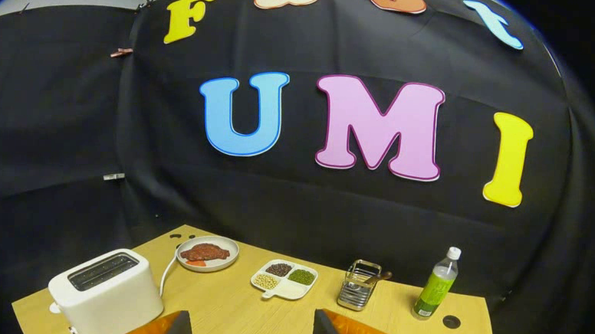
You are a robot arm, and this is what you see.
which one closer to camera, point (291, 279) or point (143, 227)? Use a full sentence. Of point (291, 279) and point (143, 227), the camera is closer to point (291, 279).
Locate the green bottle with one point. (436, 283)
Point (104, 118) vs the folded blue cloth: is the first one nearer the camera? This photo doesn't show any folded blue cloth.
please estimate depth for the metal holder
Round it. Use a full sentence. The camera sees the metal holder at a depth of 50 centimeters.
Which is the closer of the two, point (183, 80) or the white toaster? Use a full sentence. Measured from the camera, the closer of point (183, 80) and the white toaster is the white toaster.
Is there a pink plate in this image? No
